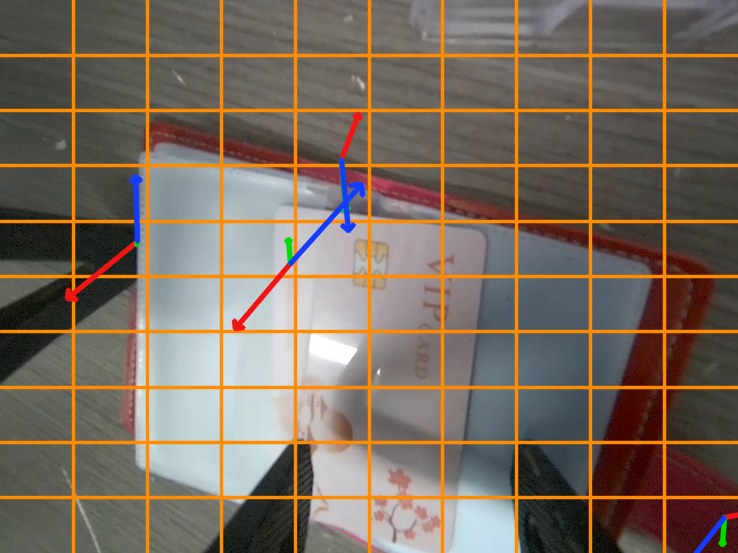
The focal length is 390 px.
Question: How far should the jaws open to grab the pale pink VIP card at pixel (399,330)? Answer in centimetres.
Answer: 5.4 cm

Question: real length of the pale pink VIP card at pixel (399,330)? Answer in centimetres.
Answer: 8.2 cm

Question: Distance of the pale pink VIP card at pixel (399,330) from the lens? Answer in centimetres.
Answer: 9.6 cm

